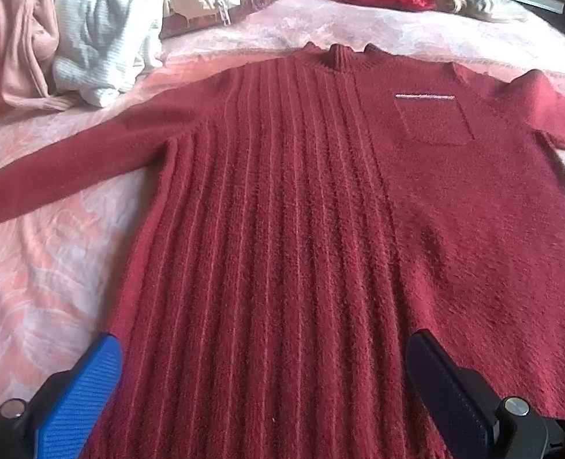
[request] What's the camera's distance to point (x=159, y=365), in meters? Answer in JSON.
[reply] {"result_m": 0.237}
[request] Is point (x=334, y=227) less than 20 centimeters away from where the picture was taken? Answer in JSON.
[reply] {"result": false}
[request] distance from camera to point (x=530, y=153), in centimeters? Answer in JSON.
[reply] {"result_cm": 34.2}
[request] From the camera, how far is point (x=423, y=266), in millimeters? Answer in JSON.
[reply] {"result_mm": 277}
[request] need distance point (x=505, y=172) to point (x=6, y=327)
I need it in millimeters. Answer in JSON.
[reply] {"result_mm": 547}
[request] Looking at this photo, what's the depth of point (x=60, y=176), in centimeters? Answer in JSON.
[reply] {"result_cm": 38.2}
